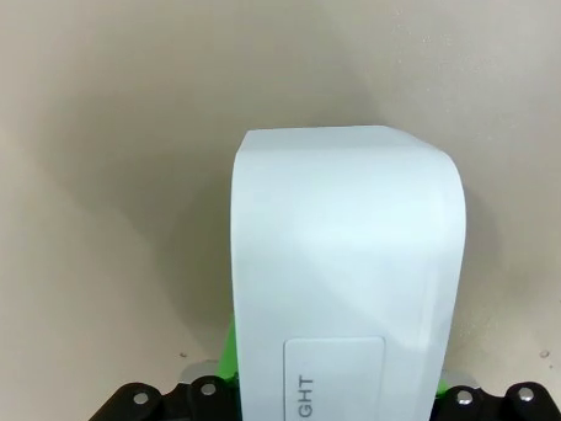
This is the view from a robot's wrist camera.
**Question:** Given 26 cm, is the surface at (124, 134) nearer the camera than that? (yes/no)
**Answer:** Yes

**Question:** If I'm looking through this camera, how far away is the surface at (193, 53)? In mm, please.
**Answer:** The camera sees the surface at (193, 53) at a depth of 148 mm.

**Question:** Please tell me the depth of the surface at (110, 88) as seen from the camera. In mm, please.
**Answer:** In this image, the depth of the surface at (110, 88) is roughly 157 mm.

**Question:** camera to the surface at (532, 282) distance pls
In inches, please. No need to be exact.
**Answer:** From the lens, the surface at (532, 282) is about 6 in away.

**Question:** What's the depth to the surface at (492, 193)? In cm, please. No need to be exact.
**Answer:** The depth of the surface at (492, 193) is 15 cm.

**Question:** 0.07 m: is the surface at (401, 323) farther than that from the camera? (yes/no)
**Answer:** Yes

